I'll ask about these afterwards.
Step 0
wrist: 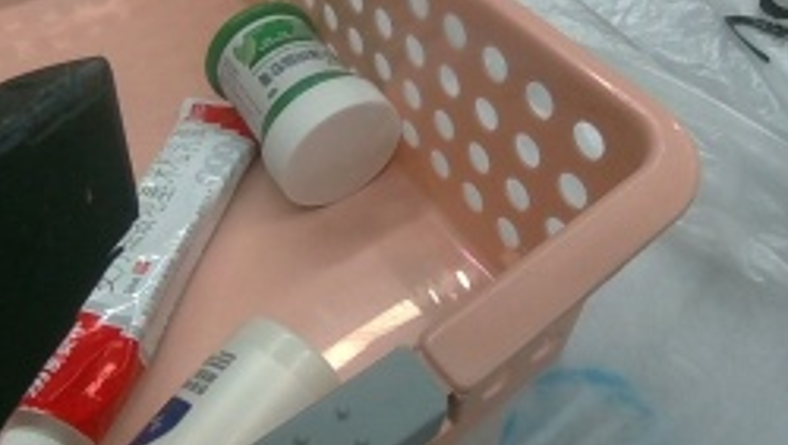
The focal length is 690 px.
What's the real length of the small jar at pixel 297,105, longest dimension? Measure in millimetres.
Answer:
65
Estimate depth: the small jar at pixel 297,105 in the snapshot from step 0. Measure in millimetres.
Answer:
190
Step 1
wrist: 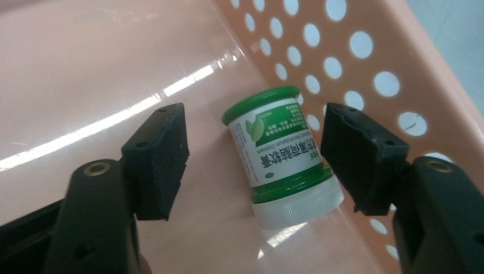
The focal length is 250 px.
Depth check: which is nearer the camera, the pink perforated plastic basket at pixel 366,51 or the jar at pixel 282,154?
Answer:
pink perforated plastic basket
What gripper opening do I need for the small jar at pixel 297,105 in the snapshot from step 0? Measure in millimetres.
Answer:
33
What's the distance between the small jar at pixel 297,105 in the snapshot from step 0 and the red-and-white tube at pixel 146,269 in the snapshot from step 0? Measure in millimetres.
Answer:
58
